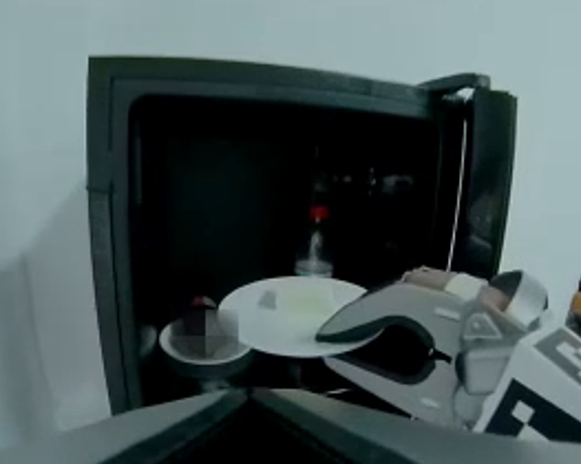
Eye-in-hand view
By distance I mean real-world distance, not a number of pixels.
distance from the spot at x=111, y=43 to the spot at x=51, y=268 is roughly 479 millimeters
distance from the spot at x=460, y=308 to the spot at x=1, y=233 is roughly 669 millimeters
distance from the spot at x=471, y=100 to the spot at x=226, y=93 is roughly 253 millimeters
Depth comparison of the spot at x=383, y=65 and the spot at x=226, y=93: the farther is the spot at x=383, y=65.
The z-distance from the camera to the spot at x=460, y=308 is 191 millimeters.
The camera's distance to the spot at x=51, y=268 comes out to 573 millimeters.
